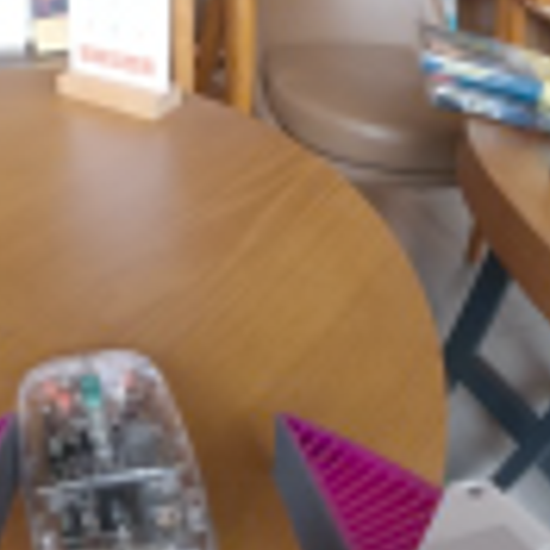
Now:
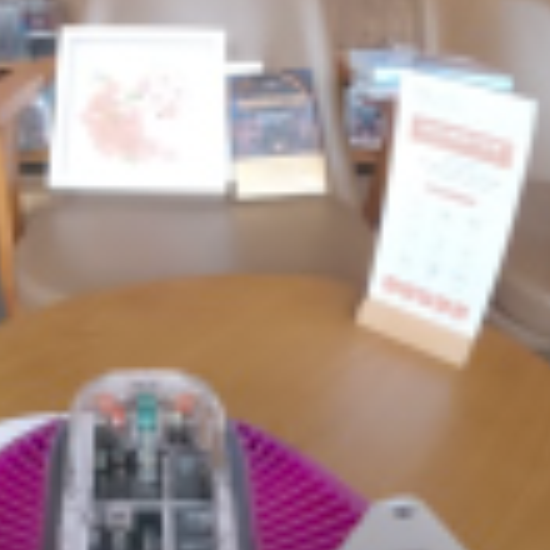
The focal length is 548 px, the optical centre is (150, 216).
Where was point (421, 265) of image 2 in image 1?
[105, 27]
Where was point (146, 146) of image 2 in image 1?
out of view
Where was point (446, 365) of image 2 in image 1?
[142, 121]
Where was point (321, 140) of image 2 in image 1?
out of view
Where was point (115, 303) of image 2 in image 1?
out of view
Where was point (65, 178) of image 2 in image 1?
out of view
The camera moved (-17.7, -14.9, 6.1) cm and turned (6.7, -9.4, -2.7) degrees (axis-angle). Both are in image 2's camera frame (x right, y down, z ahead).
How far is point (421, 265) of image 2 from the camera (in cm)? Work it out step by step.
Same point in image 1: (105, 27)
Lens distortion: too large to triangulate
Depth: about 40.5 cm
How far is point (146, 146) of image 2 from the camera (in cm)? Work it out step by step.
Same point in image 1: out of view, so can't triangulate
Depth: about 92.7 cm
